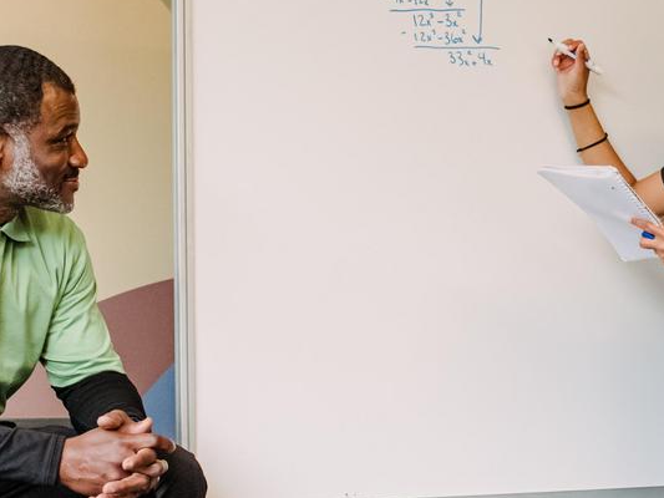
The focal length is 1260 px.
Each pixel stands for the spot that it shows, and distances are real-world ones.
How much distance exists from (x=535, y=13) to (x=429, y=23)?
0.23m

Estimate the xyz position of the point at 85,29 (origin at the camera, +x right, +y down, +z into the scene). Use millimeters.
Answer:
(-501, -447, 2563)

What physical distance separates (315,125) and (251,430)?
20.6 inches

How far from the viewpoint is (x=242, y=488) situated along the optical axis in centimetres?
206

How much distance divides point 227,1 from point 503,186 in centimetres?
61

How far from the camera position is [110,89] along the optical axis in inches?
102

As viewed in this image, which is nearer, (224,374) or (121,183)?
(224,374)

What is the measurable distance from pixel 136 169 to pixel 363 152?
63 centimetres

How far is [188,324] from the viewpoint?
2032mm

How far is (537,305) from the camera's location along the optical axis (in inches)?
91.5

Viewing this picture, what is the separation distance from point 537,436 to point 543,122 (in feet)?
1.90

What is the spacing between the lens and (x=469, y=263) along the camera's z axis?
226cm

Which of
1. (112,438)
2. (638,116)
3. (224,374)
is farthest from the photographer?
(638,116)

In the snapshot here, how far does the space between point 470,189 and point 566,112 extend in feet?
0.87

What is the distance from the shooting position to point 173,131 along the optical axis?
204 cm

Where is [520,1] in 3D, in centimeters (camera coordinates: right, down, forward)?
(35, -46, 233)

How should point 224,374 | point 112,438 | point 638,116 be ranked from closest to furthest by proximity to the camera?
point 112,438 < point 224,374 < point 638,116

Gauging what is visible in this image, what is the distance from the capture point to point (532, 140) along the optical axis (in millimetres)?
2333

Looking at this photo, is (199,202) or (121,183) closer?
(199,202)

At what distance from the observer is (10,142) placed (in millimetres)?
1866

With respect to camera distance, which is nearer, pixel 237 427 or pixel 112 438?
pixel 112 438

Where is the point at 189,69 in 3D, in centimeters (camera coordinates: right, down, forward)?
(-23, -29, 205)

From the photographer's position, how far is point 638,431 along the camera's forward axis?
241cm
